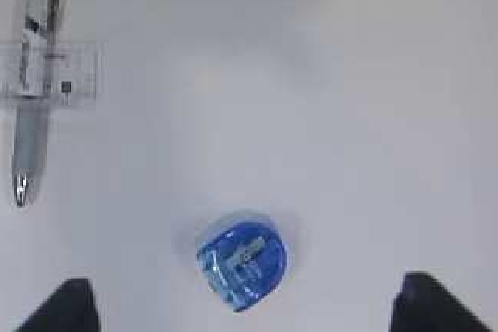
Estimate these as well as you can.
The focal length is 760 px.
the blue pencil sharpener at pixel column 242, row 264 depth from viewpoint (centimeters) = 36.1
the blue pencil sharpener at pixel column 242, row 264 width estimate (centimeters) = 3.9
